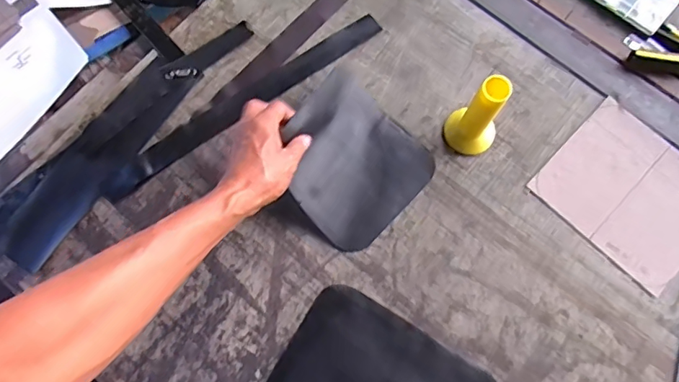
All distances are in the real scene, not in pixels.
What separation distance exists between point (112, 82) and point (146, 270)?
374mm

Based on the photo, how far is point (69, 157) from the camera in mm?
612

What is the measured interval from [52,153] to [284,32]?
13.31 inches

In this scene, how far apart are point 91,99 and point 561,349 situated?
0.66 meters

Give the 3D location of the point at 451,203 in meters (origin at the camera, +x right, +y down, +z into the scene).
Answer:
(0.136, 0.015, 0.594)

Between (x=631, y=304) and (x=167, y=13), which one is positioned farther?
(x=167, y=13)

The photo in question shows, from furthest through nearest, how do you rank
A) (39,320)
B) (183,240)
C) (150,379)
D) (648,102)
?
(648,102) → (150,379) → (183,240) → (39,320)

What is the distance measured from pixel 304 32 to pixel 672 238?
1.719 feet

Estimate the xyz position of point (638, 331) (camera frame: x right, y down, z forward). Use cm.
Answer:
(33.8, 15.8, 55.3)

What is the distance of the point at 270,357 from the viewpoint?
54.7 cm

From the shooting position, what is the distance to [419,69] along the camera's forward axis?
64.5 centimetres

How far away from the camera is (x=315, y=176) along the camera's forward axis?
575 mm

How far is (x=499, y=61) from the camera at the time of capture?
64.8 centimetres

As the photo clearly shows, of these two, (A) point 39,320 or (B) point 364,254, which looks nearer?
(A) point 39,320

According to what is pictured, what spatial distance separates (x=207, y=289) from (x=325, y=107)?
25.2 centimetres

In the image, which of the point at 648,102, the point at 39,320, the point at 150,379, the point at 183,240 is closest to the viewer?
the point at 39,320

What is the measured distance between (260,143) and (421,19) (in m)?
0.33

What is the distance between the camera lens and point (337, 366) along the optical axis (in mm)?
543

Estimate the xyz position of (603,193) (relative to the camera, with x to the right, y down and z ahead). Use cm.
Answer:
(32.1, 0.3, 59.5)

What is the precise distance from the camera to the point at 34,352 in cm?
31.6

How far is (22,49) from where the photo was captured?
66.4 centimetres

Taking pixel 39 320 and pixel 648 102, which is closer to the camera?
pixel 39 320

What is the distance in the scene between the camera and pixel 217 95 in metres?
0.64
